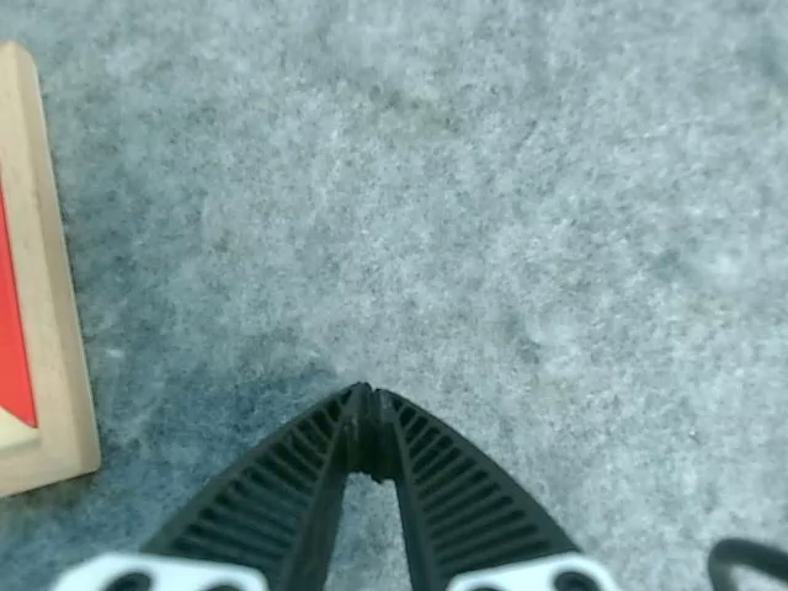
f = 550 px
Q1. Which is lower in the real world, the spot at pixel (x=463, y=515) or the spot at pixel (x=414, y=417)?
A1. The spot at pixel (x=414, y=417) is lower.

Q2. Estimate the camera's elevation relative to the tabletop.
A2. It's 13.7 centimeters up.

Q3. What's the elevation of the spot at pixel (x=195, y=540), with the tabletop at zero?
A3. It's 5.5 centimeters up.

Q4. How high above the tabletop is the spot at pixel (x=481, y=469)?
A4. Its height is 3.6 centimeters.

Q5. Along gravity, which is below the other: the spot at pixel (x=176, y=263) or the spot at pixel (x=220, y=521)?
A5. The spot at pixel (x=176, y=263) is lower.

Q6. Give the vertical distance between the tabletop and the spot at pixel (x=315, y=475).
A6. It's 3.7 centimeters up.

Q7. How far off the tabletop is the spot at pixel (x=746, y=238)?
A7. Its height is 0.0 centimeters.

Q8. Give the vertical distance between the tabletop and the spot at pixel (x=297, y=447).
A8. Its height is 3.1 centimeters.

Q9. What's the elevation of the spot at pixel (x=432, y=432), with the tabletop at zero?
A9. Its height is 2.6 centimeters.

